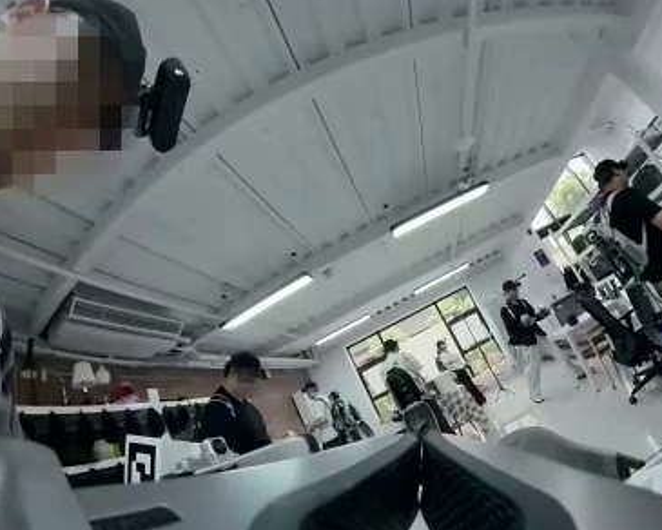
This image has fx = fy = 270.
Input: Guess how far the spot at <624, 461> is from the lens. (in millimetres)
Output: 343
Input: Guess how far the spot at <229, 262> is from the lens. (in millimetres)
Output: 3037
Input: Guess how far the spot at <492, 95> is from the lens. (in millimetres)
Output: 2020
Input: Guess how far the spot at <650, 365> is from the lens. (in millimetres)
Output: 1168
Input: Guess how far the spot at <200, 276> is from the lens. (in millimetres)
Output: 3036
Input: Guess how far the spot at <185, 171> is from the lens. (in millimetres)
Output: 1721
